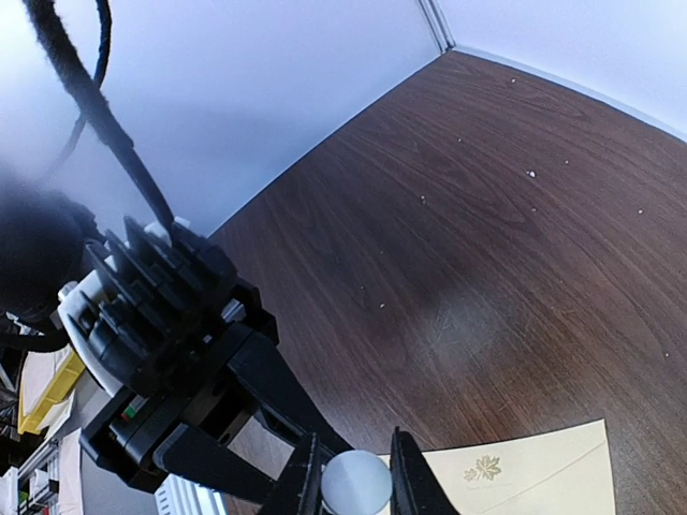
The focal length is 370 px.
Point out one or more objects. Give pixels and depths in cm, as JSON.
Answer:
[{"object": "pale cap", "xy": [359, 489], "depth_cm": 8.3}]

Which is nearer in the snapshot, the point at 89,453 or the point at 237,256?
the point at 89,453

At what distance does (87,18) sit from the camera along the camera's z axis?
373 mm

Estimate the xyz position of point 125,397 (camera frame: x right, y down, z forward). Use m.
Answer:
(-0.085, 0.054, 0.114)

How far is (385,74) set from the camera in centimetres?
68.3

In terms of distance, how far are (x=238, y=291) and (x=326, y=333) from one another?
268mm

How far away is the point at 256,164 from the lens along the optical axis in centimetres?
67.2

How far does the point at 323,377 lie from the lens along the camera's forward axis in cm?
38.1

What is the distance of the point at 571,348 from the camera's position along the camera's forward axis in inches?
10.74

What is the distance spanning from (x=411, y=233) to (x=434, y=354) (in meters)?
0.155

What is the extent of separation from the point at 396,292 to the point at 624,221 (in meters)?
0.262

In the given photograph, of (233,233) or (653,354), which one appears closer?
(653,354)

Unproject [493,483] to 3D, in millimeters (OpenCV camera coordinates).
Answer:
(118, 187, 243)

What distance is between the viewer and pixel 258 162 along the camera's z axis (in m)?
0.671

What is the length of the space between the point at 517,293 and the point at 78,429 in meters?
0.821

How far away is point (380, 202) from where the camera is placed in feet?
1.594

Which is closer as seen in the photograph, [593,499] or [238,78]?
[593,499]

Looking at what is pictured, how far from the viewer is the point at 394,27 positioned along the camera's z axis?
0.628 metres
